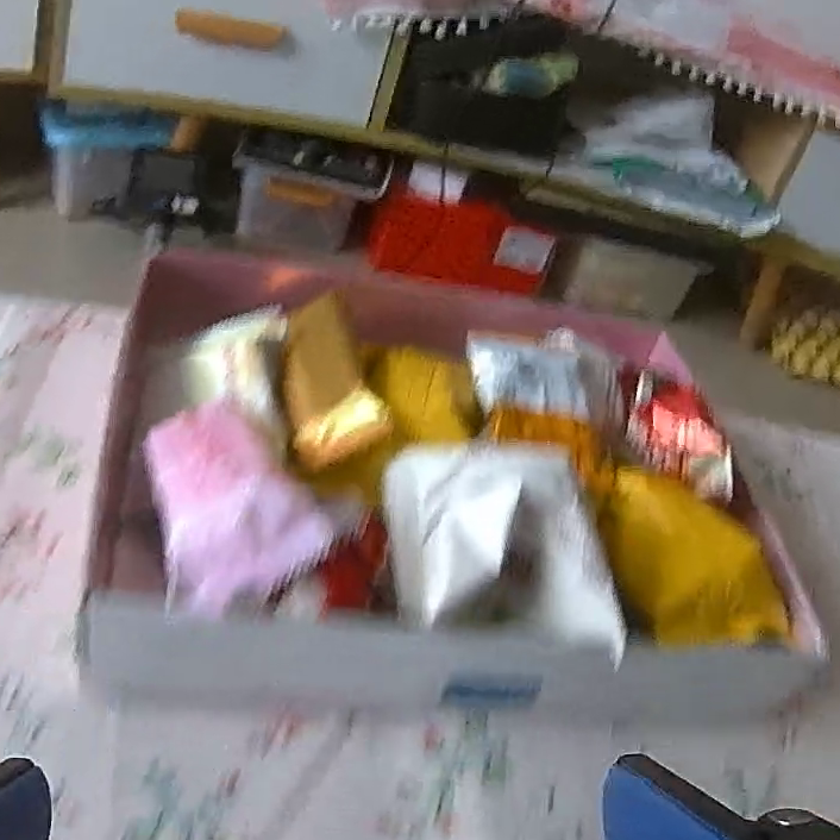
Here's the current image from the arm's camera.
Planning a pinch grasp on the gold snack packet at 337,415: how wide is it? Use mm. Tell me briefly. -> Maybe 29 mm.
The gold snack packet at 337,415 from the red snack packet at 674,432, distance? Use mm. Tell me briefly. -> ~130 mm
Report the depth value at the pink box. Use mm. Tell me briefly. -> Approximately 244 mm.
